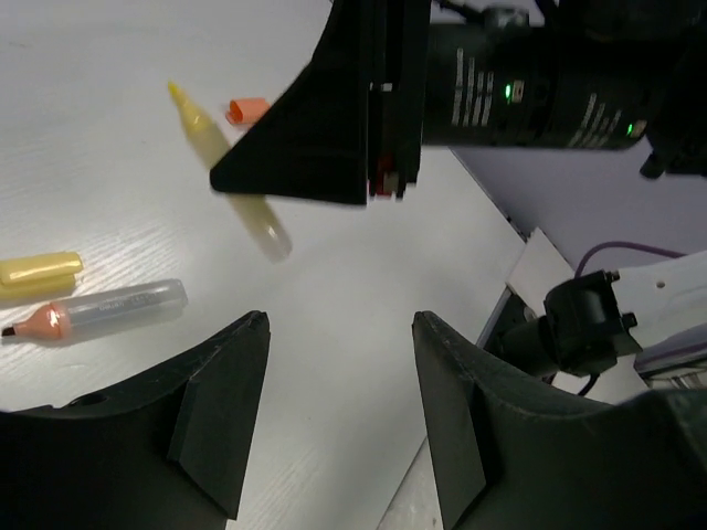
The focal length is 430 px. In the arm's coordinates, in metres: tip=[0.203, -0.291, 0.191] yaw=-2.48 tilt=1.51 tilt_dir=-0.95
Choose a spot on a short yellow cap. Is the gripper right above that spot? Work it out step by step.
Short yellow cap: at (40, 275)
Going straight down, the gripper lands at: (187, 432)
Offset right in the image ≈ -0.107 m
Offset up in the image ≈ 0.068 m
Image right, in the arm's axes = (cos(yaw), sin(yaw)) = (cos(-2.48), sin(-2.48)) = (-0.789, -0.614)
Image up, in the arm's axes = (-sin(yaw), cos(yaw)) = (0.614, -0.789)
Move = offset right × image right + offset up × image up = -0.107 × (-0.789, -0.614) + 0.068 × (0.614, -0.789) = (0.126, 0.012) m
New position = tip + move = (0.203, -0.291) + (0.126, 0.012) = (0.329, -0.279) m
Distance to move = √(0.126² + 0.012²) = 0.127 m
Lined up (within 0.02 m)? 0.127 ≥ 0.02, so no
